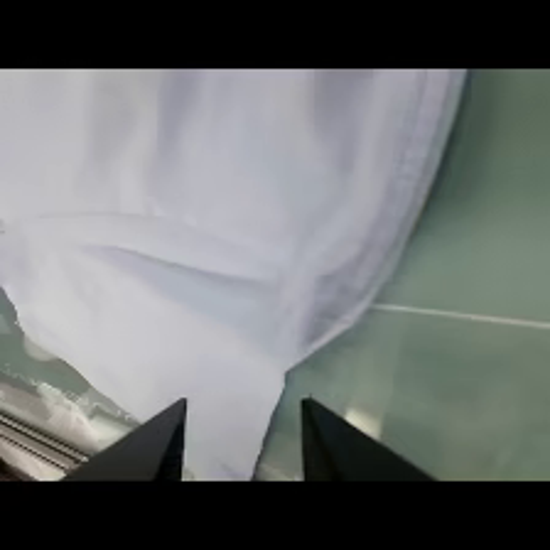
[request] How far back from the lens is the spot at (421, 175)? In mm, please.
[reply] about 155 mm
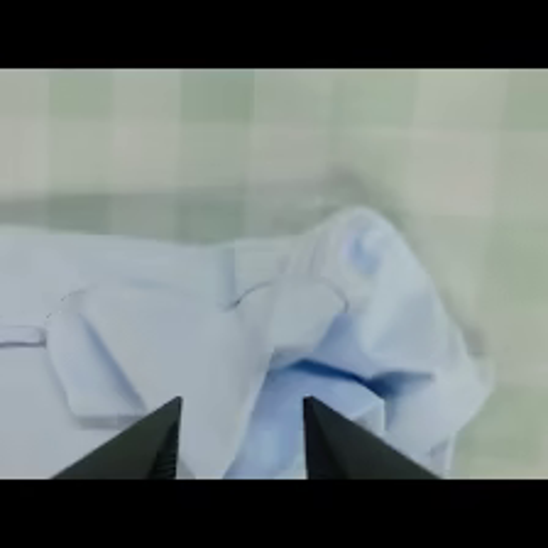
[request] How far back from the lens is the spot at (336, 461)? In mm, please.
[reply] about 156 mm
